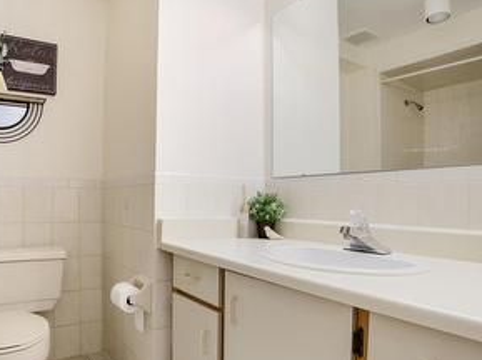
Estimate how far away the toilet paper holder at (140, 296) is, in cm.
150.0
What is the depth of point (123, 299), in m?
1.516
